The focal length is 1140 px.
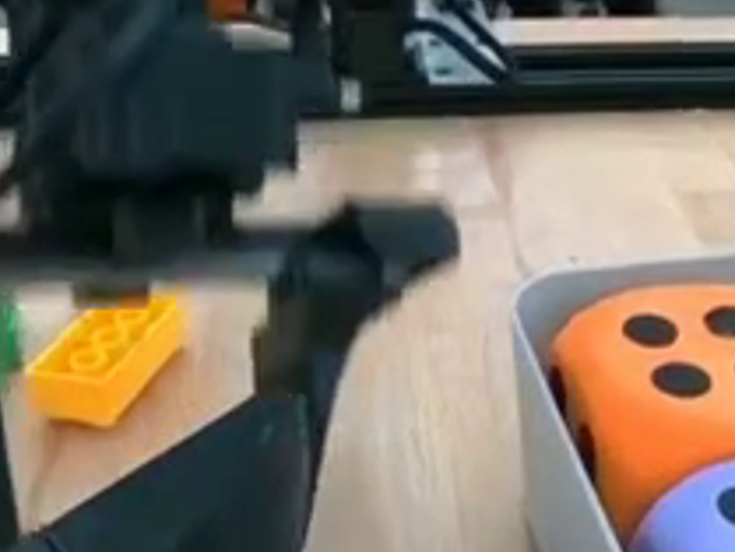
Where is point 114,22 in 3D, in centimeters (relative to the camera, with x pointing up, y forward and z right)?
(5.6, 25.9, -5.5)

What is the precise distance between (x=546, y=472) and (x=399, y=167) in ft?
1.057

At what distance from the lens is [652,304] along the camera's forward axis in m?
0.343

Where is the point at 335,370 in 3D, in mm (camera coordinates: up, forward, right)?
(-27, 330, -8)

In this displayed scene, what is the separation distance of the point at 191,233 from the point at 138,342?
156 mm

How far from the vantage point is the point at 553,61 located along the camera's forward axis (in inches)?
28.66

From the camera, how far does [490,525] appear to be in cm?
38.4

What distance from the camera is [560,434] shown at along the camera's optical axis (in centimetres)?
30.5

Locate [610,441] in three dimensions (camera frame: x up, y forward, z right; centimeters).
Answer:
(-4.5, 30.6, 6.7)

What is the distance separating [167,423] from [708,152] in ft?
1.169

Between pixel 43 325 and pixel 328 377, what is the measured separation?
21.6 centimetres

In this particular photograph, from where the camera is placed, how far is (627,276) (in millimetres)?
366

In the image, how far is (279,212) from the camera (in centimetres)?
58.7

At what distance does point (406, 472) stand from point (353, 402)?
0.159ft

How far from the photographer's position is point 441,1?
718mm

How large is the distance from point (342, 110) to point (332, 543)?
0.350 m

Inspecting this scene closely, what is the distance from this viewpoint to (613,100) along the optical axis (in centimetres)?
69.1

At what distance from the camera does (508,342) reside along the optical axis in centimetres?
48.0

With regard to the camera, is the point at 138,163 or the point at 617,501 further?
the point at 617,501
